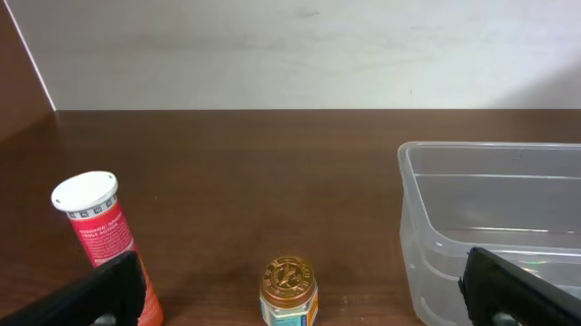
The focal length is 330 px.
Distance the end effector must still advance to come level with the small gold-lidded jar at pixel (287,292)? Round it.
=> 0.09 metres
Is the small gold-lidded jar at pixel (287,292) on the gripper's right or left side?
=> left
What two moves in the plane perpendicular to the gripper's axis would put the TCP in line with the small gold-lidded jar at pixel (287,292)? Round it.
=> left 0.01 metres / down 0.12 metres
